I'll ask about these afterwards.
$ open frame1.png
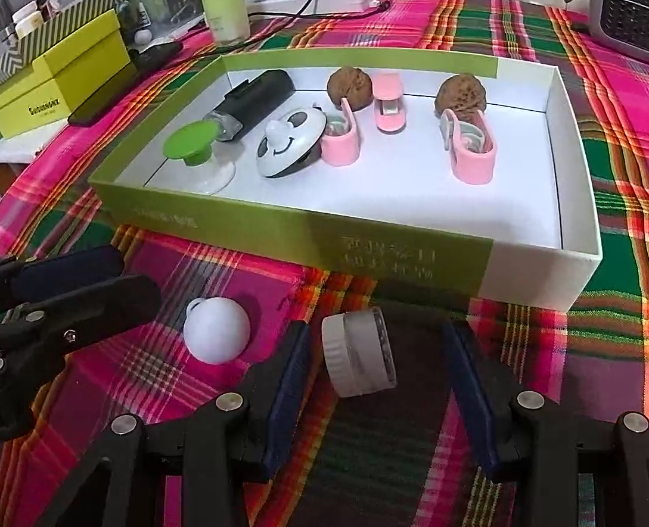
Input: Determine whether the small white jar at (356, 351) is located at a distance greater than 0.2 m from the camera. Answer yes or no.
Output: No
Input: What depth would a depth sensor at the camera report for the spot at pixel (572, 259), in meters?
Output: 0.096
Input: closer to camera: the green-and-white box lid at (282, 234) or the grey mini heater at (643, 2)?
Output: green-and-white box lid
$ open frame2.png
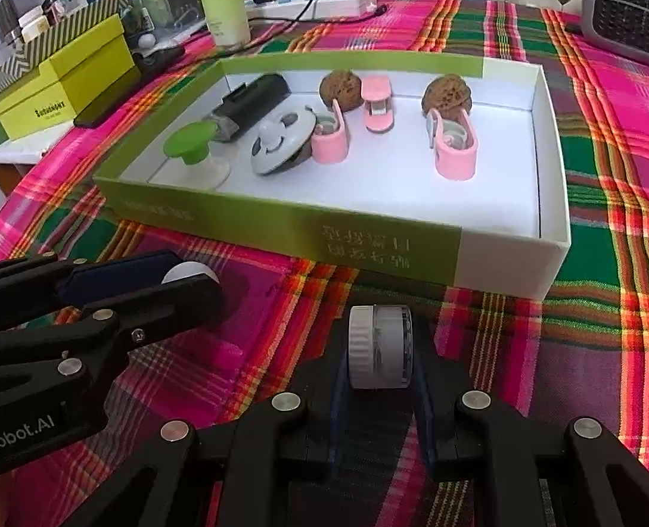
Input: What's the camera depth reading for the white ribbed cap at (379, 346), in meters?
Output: 0.104
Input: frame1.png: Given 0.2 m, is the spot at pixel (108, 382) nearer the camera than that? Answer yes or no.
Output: Yes
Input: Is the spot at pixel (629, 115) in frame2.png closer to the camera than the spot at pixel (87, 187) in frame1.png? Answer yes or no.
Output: Yes
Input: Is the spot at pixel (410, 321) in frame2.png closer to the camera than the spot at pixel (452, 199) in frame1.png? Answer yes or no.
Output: Yes
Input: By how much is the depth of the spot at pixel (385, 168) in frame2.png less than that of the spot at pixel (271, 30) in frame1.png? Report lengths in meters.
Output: 0.180
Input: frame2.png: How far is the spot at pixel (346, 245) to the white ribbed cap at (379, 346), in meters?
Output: 0.049
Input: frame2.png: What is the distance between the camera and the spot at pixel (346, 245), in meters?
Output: 0.141
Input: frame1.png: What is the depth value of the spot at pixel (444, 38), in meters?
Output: 0.277
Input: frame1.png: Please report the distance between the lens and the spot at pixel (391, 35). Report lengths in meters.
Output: 0.299
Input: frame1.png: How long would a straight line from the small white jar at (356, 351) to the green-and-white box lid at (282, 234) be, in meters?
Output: 0.056
